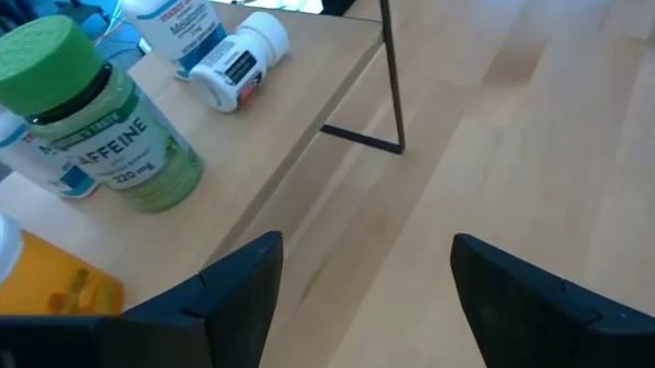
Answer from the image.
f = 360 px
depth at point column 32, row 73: 0.135 meters
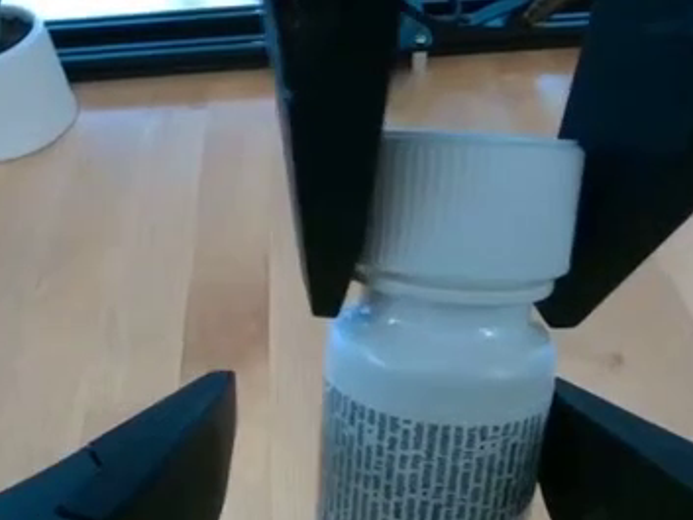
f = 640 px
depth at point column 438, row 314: 0.094 meters
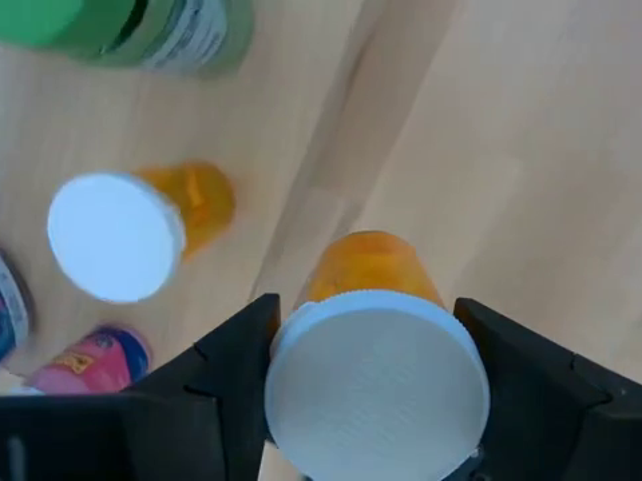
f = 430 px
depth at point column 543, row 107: 0.302 meters
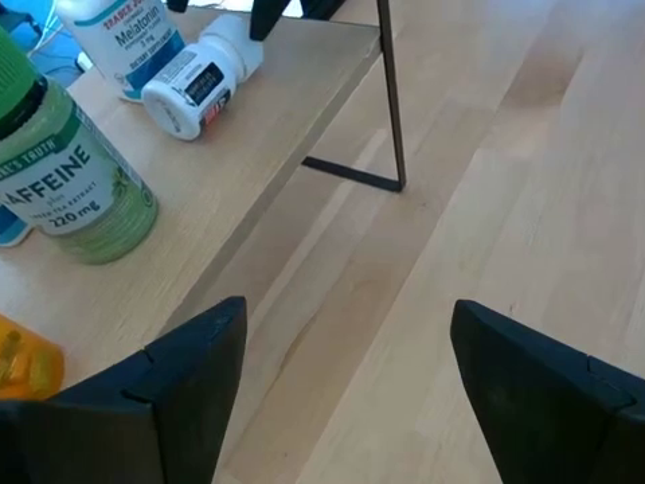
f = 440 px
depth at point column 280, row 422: 0.290 meters
